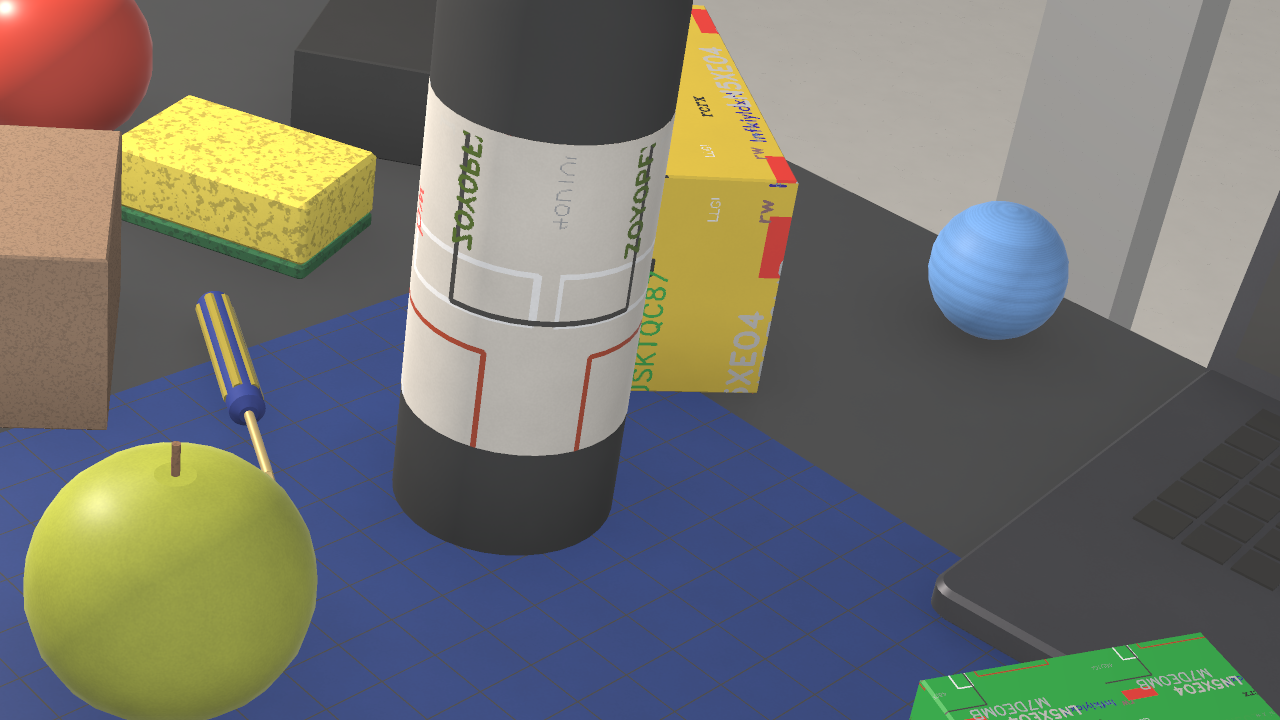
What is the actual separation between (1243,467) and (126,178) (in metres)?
0.448

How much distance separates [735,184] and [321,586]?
0.682ft

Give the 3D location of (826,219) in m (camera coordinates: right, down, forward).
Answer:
(0.084, -0.063, 0.924)

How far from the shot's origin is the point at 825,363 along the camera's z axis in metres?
0.814

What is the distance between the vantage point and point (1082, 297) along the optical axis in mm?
2250

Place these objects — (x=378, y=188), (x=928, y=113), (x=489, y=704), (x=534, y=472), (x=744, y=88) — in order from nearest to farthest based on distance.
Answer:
(x=489, y=704) → (x=534, y=472) → (x=744, y=88) → (x=378, y=188) → (x=928, y=113)

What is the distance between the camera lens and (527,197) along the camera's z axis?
608 millimetres

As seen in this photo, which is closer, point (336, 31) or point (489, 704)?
point (489, 704)

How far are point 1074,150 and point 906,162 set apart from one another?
1015mm

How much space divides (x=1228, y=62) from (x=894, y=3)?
62.3 cm

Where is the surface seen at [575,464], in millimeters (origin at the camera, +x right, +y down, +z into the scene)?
(-21, 34, 665)

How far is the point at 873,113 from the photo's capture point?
3.355 metres

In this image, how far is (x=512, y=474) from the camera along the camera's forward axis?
65.9 cm

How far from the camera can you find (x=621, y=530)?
2.285 feet

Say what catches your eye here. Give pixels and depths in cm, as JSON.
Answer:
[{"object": "screwdriver", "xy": [233, 367], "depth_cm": 72.4}]

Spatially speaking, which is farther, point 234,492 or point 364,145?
point 364,145

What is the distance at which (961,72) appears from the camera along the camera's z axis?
140.15 inches

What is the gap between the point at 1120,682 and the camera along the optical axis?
56.2 cm
